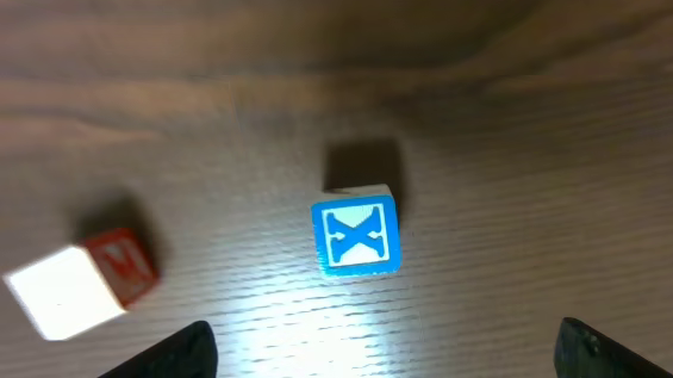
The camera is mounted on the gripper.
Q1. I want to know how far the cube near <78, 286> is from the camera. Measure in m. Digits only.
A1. 0.142

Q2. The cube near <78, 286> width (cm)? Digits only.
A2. 3.1

